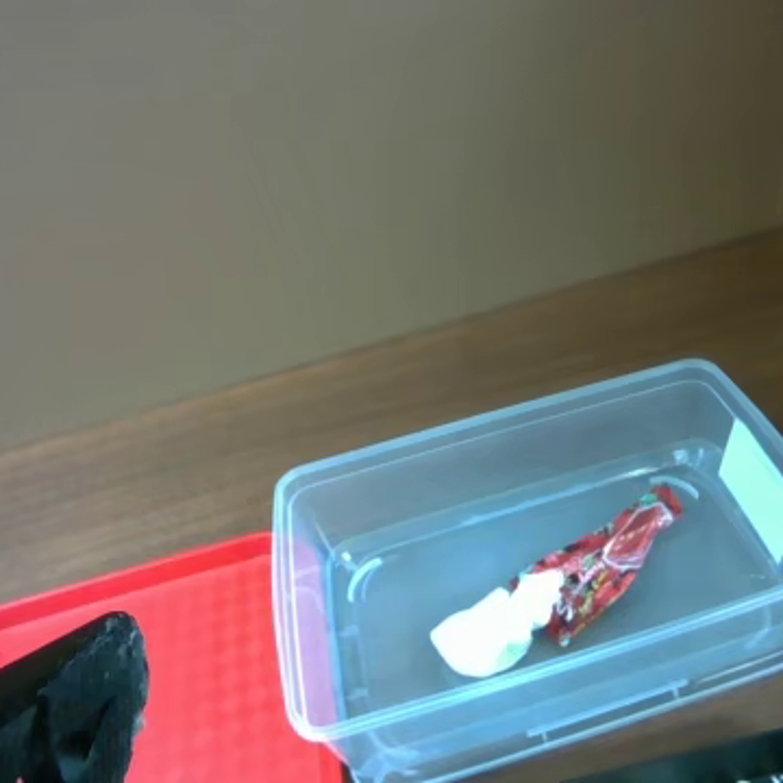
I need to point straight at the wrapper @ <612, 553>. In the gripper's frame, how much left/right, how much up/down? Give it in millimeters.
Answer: Go 86 mm right and 232 mm down.
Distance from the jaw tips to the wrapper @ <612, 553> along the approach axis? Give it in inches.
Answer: The wrapper @ <612, 553> is 12.7 in ahead.
